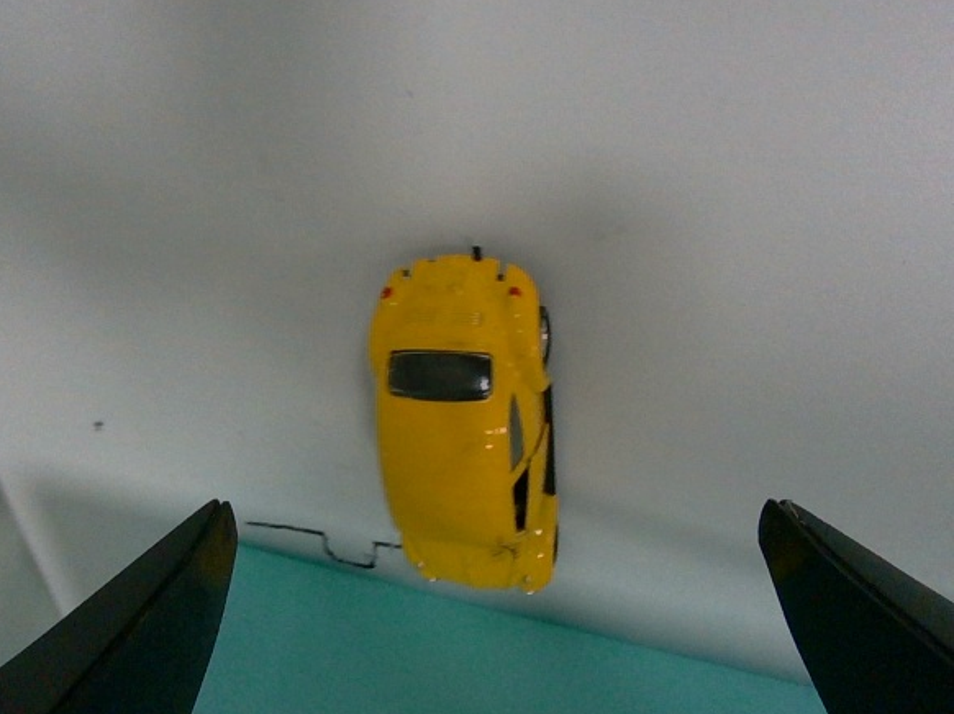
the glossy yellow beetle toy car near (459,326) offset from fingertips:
Left: 0.1 inches, up: 0.0 inches, forward: 2.4 inches
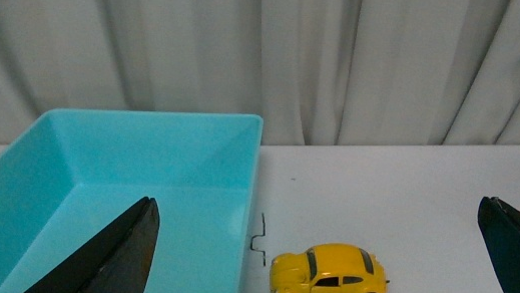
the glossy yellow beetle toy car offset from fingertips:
Right: 1.5 inches, down: 8.6 inches, forward: 6.0 inches
